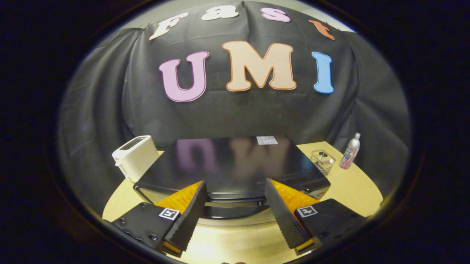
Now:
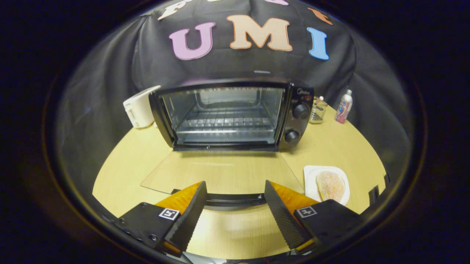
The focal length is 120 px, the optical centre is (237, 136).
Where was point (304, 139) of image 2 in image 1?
hidden
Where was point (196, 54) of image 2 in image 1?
[188, 96]
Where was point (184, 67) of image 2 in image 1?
[177, 110]
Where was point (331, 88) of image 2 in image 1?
[334, 126]
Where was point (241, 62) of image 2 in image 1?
[239, 108]
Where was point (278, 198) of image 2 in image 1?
on the gripper
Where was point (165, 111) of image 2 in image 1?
hidden
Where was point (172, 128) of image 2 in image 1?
hidden
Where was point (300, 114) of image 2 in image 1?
hidden
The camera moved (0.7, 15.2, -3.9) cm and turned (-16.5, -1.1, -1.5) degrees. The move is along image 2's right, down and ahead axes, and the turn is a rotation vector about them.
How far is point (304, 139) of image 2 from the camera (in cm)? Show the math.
Same point in image 1: hidden, so can't triangulate
Estimated depth ≈ 32.9 cm
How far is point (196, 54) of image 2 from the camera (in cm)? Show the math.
Same point in image 1: (188, 96)
Lens distortion: too large to triangulate
Estimated depth ≈ 49.7 cm
